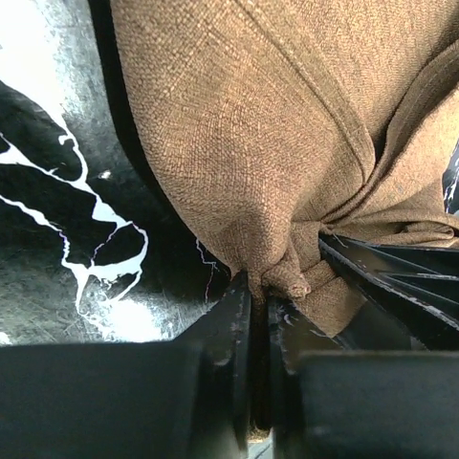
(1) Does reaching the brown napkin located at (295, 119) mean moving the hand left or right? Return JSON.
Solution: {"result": "right"}
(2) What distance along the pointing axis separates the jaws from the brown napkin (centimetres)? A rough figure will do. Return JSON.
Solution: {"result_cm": 4}
